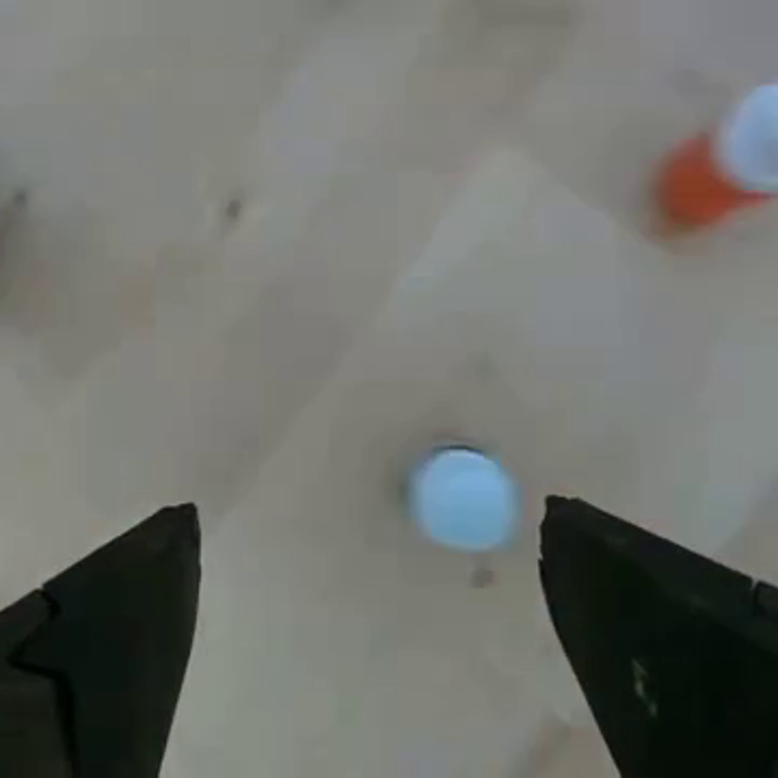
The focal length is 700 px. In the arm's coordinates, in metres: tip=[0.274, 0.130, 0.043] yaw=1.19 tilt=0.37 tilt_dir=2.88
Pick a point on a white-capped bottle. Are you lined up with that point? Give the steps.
White-capped bottle: at (465, 498)
Where the gripper would land: (355, 482)
Offset right in the image ≈ 0.021 m
Offset up in the image ≈ 0.000 m
Image right, in the arm's axes = (cos(yaw), sin(yaw)) = (cos(1.19), sin(1.19)) = (0.372, 0.928)
Image up, in the arm's axes = (-sin(yaw), cos(yaw)) = (-0.928, 0.372)
Move = offset right × image right + offset up × image up = 0.021 × (0.372, 0.928) + 0.000 × (-0.928, 0.372) = (0.008, 0.019) m
New position = tip + move = (0.274, 0.130) + (0.008, 0.019) = (0.282, 0.149) m
Distance to move = √(0.008² + 0.019²) = 0.021 m
Lined up (within 0.02 m)? 0.021 ≥ 0.02, so no
